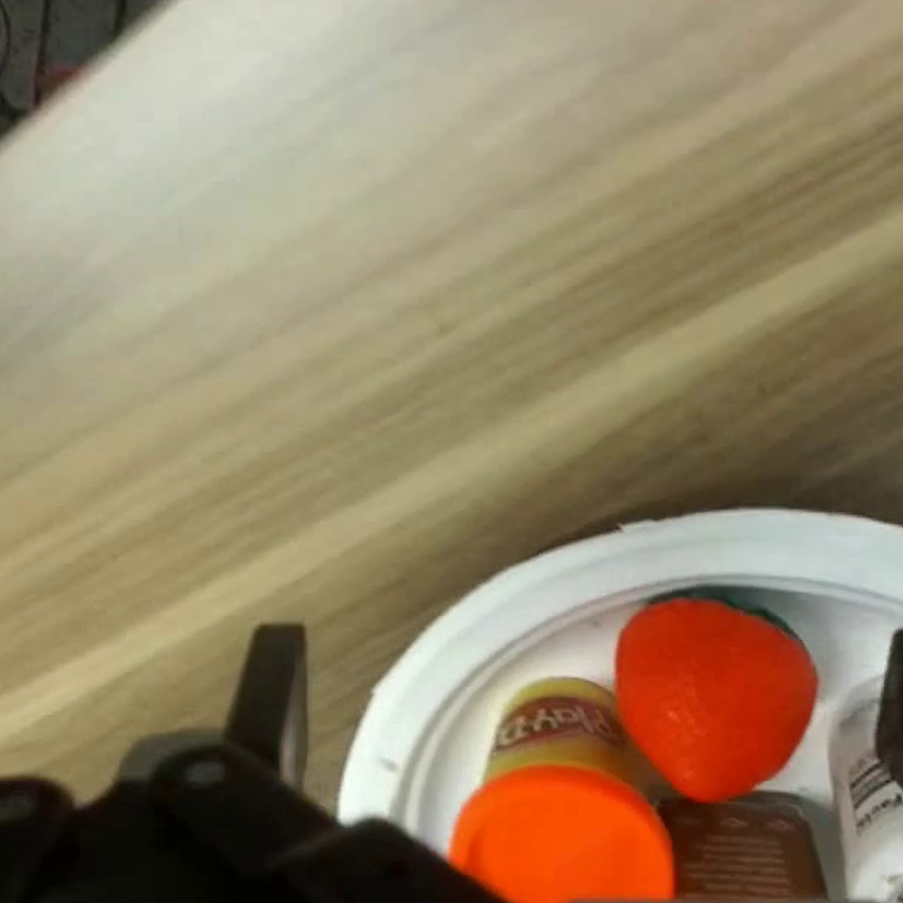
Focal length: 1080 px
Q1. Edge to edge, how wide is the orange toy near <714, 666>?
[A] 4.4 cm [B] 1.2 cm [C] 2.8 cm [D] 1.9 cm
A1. A

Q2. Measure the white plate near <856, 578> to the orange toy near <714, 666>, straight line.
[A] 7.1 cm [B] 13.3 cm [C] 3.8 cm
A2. C

